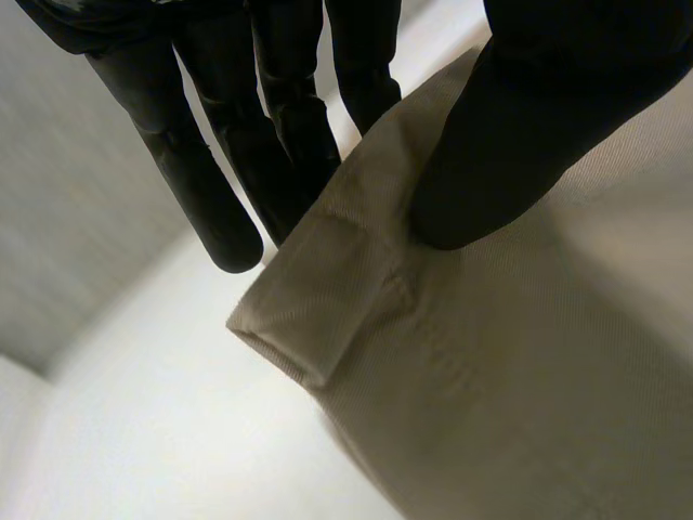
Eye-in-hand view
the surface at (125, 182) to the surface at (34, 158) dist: 11.4 cm
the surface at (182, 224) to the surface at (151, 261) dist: 7.7 cm
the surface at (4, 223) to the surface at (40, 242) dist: 4.7 cm
